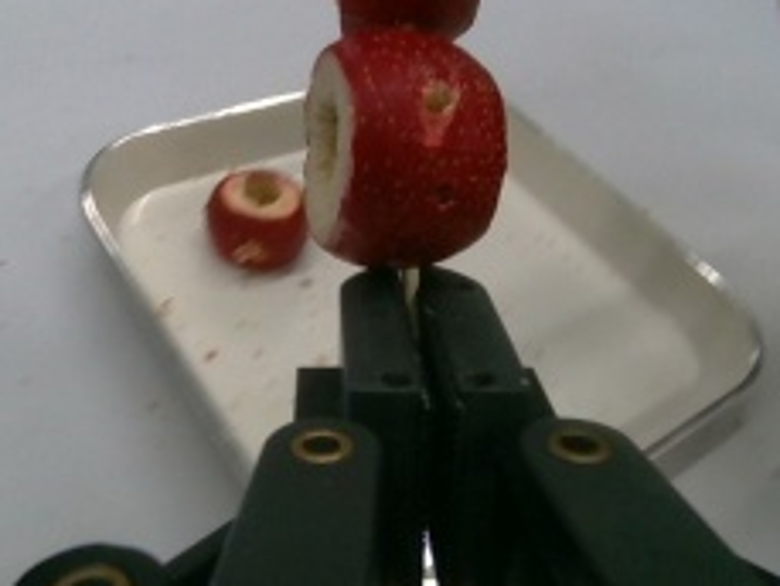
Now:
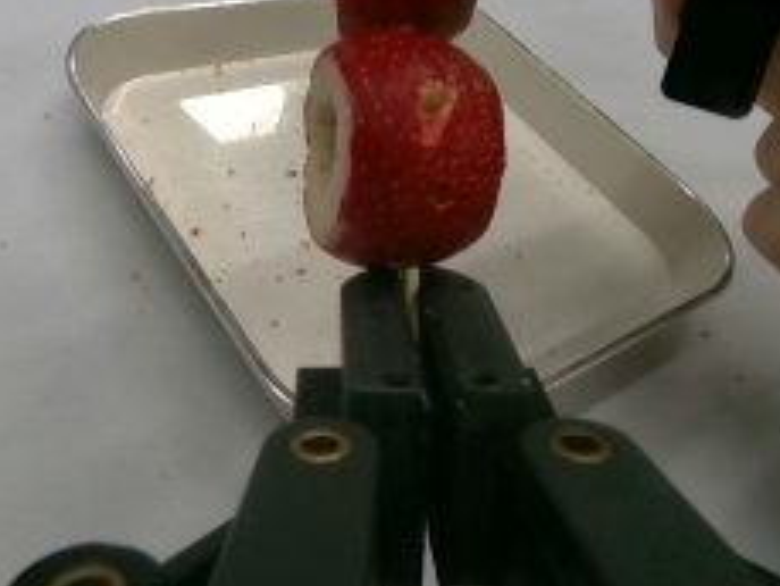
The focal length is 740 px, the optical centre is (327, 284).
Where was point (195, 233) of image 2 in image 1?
[211, 356]
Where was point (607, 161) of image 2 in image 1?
[630, 246]
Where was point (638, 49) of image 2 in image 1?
[660, 112]
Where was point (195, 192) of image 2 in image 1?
[211, 311]
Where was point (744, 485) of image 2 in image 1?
out of view
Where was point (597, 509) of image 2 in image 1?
on the gripper
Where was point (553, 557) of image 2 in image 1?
on the gripper
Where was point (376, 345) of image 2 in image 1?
on the gripper
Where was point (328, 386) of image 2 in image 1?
on the gripper
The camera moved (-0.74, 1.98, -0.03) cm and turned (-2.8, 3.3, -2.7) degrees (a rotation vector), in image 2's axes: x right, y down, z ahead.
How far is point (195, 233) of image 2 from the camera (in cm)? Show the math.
Match in image 1: (211, 356)
Lens distortion: small
With the camera's turn undone = (211, 356) rotated by (2.8, -3.3, 2.7) degrees = (165, 314)
Disparity in y = 314 - 233 = 81 px
Pixels from centre = 314 - 284 = 30 px
Depth = (focal length * move down - pixels from centre * move ahead) / disparity = (740 * 1.98 - 30 * (-0.03)) / 81 = (1465.2 - (-0.9)) / 81 = 1466.1 / 81 = 18.1 cm
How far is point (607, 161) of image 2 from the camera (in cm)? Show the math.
Match in image 1: (630, 246)
Lens distortion: small
With the camera's turn undone = (630, 246) rotated by (2.8, -3.3, 2.7) degrees = (584, 224)
Disparity in y = 224 - 161 = 63 px
Pixels from centre = 224 - 284 = -60 px
Depth = (focal length * move down - pixels from centre * move ahead) / disparity = (740 * 1.98 - (-60) * (-0.03)) / 63 = (1465.2 - 1.8) / 63 = 1463.4 / 63 = 23.2 cm
